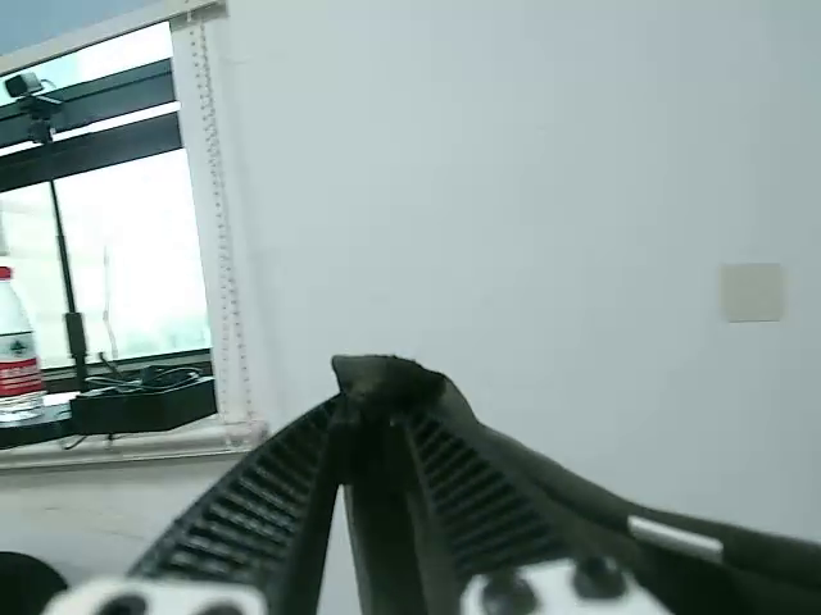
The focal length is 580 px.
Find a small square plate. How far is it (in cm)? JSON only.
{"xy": [751, 294], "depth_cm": 60.2}
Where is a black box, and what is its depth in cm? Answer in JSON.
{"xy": [140, 408], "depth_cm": 75.1}
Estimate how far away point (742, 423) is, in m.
0.60
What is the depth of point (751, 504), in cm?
59.6
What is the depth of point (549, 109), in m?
0.64
